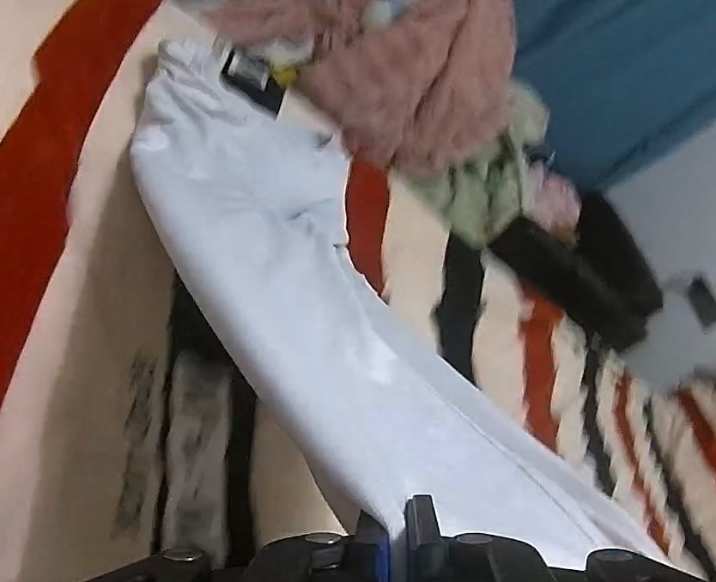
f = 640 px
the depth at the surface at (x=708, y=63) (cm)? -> 193.8 cm
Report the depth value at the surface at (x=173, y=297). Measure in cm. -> 49.9 cm
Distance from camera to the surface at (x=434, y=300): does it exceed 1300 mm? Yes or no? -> no
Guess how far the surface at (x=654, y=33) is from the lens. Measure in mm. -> 1868 mm
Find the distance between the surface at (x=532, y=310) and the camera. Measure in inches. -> 42.1 in
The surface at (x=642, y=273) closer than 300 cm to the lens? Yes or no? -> yes
